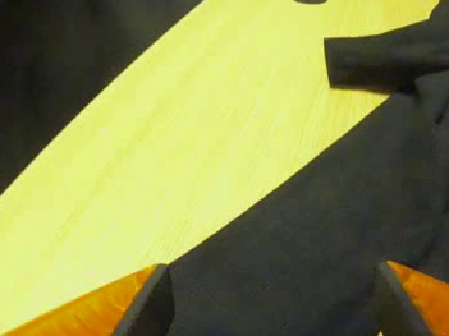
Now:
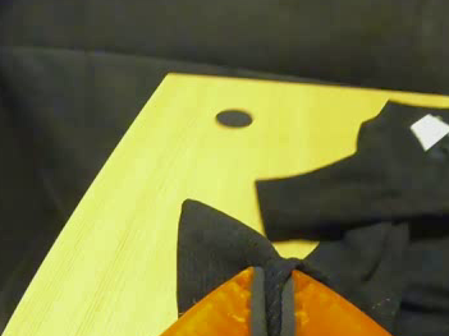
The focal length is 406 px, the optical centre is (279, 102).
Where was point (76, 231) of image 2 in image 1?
[139, 70]
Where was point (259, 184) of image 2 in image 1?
[327, 41]
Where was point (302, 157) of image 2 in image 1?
[373, 26]
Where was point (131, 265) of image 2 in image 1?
[188, 96]
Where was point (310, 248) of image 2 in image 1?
[379, 99]
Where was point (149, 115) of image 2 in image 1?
out of view
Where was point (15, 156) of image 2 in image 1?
[88, 56]
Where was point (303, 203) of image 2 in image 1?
[372, 55]
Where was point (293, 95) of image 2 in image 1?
out of view
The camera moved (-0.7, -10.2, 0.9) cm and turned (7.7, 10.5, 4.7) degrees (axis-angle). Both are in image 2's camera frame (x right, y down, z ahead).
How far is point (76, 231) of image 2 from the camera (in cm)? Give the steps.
Match in image 1: (139, 70)
Lens distortion: too large to triangulate
Depth by eye ≈ 30.4 cm
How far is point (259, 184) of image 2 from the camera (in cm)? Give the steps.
Match in image 1: (327, 41)
Lens distortion: too large to triangulate
Depth by eye ≈ 38.5 cm
